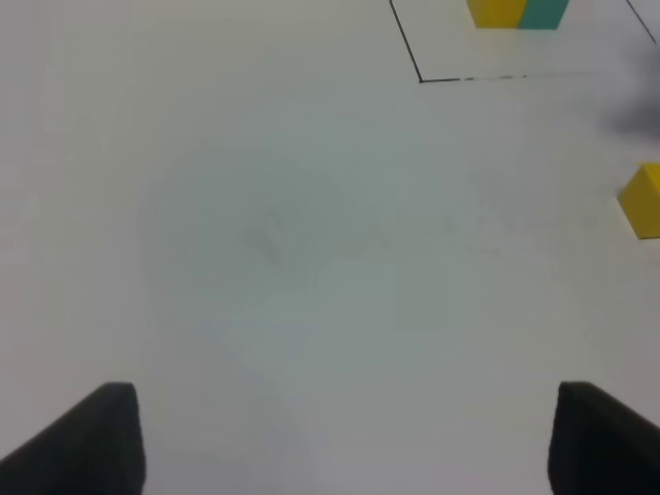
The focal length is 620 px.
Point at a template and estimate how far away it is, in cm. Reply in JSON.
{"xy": [423, 76], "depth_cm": 51.4}
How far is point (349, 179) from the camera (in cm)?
44.6
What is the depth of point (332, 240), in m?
0.415
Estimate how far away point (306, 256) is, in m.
0.407
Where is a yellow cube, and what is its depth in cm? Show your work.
Pixel: (644, 199)
Endpoints: (638, 168), (638, 238)
Size in the image = 238 − 168 = 70 px
Actual size ≈ 4.9 cm
Distance from the camera = focal length × actual size / size in the image = 620 × 4.9 / 70 = 43.4 cm
